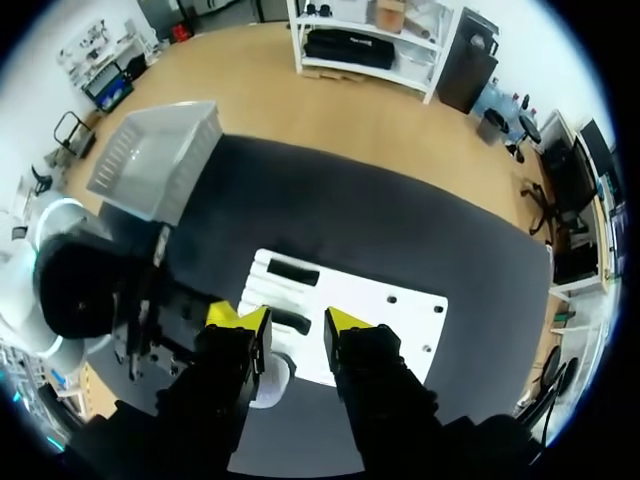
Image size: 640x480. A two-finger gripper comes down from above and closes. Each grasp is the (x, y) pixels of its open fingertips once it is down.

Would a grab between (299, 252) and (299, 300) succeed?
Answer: Yes

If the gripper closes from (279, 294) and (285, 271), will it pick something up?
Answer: No

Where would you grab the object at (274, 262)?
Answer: [[290, 288], [299, 259]]

